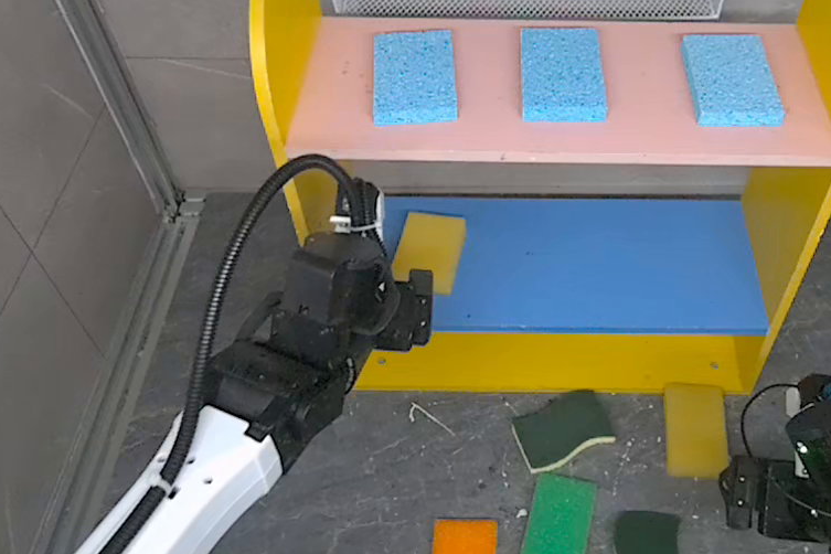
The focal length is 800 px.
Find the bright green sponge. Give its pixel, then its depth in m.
(556, 542), 0.871 m
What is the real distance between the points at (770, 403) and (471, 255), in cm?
41.8
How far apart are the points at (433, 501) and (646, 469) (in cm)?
25.2
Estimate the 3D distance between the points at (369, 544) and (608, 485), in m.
0.279
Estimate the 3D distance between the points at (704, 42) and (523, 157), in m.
0.228
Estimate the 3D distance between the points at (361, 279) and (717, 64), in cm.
40.4
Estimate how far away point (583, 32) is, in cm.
78.3
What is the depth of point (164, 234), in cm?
125.0
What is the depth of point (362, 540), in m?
0.898
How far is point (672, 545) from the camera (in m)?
0.875
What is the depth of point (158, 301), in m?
1.134
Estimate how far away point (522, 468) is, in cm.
94.5
